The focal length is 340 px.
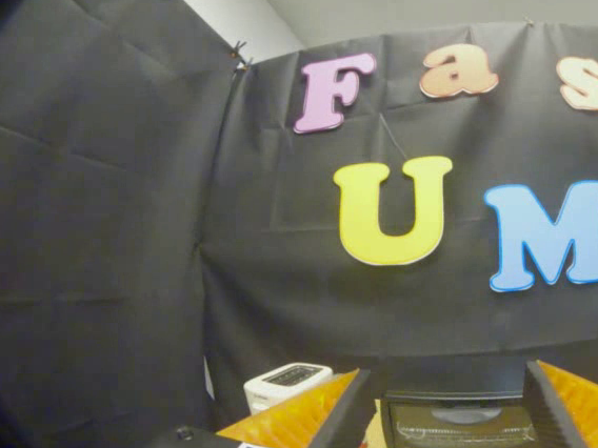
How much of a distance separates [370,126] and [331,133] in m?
0.136

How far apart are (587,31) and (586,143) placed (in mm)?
607

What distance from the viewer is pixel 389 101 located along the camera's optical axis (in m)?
1.032

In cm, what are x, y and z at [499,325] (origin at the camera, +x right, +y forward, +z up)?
(48.0, 69.9, -30.2)

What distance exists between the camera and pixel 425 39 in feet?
3.427

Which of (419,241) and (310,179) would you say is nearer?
(419,241)

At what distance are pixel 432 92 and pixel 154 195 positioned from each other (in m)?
0.969

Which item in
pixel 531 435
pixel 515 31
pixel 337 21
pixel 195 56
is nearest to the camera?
pixel 531 435

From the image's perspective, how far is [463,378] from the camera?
718 millimetres

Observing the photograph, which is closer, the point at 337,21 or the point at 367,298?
the point at 367,298

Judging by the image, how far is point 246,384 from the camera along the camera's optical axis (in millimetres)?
639

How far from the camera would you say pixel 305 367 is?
2.458 ft

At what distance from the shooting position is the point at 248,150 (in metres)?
1.229

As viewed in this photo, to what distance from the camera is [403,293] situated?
83.5 centimetres

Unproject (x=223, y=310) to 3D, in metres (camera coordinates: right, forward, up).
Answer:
(-0.271, 1.085, -0.315)

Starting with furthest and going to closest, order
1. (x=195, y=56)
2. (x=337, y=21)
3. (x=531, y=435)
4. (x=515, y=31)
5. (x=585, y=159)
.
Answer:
(x=337, y=21)
(x=195, y=56)
(x=515, y=31)
(x=585, y=159)
(x=531, y=435)

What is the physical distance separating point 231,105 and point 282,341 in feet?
3.365

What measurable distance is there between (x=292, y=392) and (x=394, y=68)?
1.162 meters

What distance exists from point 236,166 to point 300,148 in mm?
255

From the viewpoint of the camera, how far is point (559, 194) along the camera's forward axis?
68.5cm

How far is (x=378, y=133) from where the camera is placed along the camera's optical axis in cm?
100.7

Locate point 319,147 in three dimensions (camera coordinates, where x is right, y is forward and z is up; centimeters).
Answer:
(5.8, 109.2, 28.2)

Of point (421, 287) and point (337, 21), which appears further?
point (337, 21)
